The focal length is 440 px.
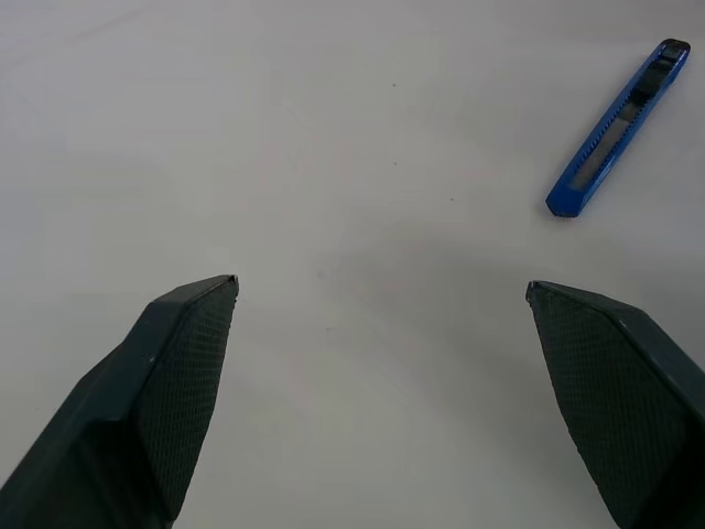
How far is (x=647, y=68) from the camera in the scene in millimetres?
205

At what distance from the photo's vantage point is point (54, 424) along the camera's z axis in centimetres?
5.7

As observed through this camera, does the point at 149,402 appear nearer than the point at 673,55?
Yes

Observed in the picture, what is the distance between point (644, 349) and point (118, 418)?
0.248 ft

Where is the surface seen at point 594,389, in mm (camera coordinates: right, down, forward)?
(42, 21, 75)

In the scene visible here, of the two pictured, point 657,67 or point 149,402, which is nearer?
point 149,402

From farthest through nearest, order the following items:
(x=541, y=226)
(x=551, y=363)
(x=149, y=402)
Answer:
(x=541, y=226) → (x=551, y=363) → (x=149, y=402)

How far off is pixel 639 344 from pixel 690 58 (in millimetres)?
224

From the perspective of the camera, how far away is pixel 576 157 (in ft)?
0.61

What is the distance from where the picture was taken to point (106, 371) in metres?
0.06

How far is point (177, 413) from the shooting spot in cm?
6.8

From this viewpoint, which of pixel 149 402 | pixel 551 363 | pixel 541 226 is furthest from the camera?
pixel 541 226

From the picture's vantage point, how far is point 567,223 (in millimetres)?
173

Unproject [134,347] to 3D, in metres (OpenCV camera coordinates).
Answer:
(-0.033, 0.012, 0.065)

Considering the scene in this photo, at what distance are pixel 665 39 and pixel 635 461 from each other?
247 millimetres

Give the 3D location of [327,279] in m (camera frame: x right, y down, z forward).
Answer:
(-0.009, 0.005, 0.161)

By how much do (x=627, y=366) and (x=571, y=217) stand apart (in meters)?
0.12

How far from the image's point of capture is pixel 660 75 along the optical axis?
0.20 metres

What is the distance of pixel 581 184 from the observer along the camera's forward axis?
17.9 cm

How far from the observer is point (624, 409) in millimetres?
67

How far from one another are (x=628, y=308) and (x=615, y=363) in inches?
0.45

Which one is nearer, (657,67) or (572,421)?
(572,421)

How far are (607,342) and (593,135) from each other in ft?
0.50
